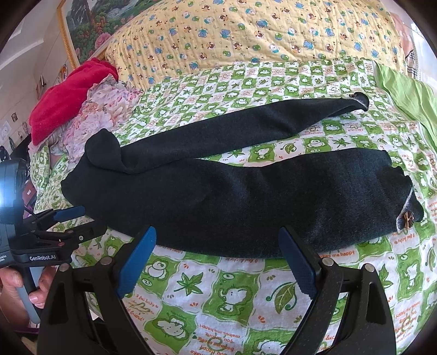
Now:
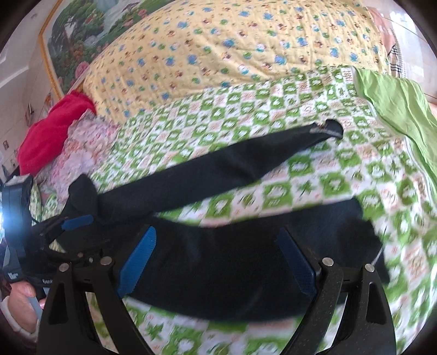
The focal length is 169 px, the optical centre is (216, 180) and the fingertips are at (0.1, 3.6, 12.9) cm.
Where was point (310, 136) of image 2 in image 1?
[342, 101]
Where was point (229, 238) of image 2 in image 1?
[277, 176]
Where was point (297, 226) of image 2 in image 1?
[343, 163]
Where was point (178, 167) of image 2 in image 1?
[214, 119]
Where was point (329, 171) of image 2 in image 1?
[358, 134]
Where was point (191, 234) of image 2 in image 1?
[235, 173]
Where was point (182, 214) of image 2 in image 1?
[222, 159]
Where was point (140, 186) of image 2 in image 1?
[171, 136]
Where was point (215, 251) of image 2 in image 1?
[265, 186]
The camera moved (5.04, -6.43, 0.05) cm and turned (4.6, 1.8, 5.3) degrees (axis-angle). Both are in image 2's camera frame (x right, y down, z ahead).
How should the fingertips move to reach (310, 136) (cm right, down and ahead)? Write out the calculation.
In image 1: (342, 101)
Lens distortion: too large to triangulate
Estimated depth ≈ 20.9 cm
Right of the camera ≈ 13.3 cm
Down from the camera ≈ -6.3 cm
Offset = (right, down, depth) − fingertips = (13.3, -6.3, 20.9) − (0.1, 3.6, 12.9) = (13.2, -9.9, 8.0) cm
Would closing now pinch that exact spot? no
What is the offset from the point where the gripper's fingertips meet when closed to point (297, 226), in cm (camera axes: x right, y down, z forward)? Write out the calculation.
In image 1: (343, 163)
Lens distortion: too large to triangulate
Estimated depth ≈ 14.6 cm
Right of the camera ≈ 7.8 cm
Down from the camera ≈ 4.5 cm
Offset = (right, down, depth) − fingertips = (7.8, 4.5, 14.6) − (0.1, 3.6, 12.9) = (7.7, 0.9, 1.7) cm
Would closing now pinch that exact spot? no
